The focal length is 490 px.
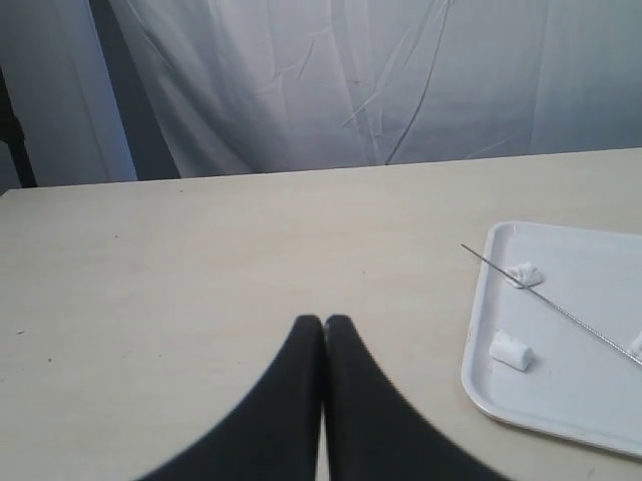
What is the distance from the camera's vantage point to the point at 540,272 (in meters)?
0.455

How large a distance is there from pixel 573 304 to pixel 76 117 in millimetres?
903

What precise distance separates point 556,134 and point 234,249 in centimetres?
58.4

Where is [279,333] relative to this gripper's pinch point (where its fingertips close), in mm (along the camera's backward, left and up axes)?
(-284, 34, -62)

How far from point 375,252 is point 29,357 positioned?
0.317m

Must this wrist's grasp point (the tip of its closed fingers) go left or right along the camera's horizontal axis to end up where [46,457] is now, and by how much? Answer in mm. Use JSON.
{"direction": "left", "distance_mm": 175}

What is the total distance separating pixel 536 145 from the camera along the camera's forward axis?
822 millimetres

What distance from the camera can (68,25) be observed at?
85.1 centimetres

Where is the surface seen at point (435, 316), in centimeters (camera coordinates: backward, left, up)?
(-41.2, -9.7, -8.2)

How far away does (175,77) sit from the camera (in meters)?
0.839

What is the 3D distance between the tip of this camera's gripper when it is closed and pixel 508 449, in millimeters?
239

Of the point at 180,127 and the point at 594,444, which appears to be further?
the point at 180,127

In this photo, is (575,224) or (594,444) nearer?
(594,444)

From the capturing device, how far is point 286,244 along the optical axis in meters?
0.526

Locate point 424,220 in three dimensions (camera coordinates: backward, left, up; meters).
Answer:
(-0.554, -0.118, -0.003)

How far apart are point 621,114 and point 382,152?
1.245ft

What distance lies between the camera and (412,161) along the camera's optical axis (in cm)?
83.9

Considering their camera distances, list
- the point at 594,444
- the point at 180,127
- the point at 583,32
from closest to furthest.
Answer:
the point at 594,444, the point at 583,32, the point at 180,127

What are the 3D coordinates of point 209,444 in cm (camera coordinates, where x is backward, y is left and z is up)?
(-6.6, 1.5, -3.0)

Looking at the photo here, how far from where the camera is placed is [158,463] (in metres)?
0.308

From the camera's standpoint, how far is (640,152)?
68.7cm

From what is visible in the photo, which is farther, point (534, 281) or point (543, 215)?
point (543, 215)

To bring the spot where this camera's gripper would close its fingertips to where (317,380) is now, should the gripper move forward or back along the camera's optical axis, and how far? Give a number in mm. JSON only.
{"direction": "back", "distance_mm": 32}

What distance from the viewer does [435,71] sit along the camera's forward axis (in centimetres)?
76.3

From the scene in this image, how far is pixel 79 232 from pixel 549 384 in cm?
50.0

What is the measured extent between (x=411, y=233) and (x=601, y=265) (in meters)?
0.178

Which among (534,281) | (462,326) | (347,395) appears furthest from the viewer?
(534,281)
